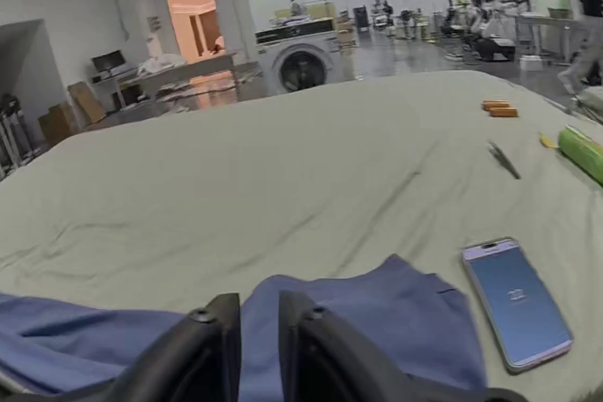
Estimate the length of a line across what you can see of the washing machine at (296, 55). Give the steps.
Physical size ≈ 59.6 cm
Opposite edges: (259, 63), (339, 46)
Apparent size = √((339 − 259)² + (63 − 46)²) = 82 px
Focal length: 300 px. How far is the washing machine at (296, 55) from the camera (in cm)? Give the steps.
Depth = focal length × physical size / apparent size = 300 × 59.6 / 82 = 218.0 cm
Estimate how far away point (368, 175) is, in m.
0.492
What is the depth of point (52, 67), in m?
4.732
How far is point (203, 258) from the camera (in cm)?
39.5
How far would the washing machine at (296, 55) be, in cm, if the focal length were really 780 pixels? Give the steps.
Depth = focal length × physical size / apparent size = 780 × 59.6 / 82 = 566.9 cm
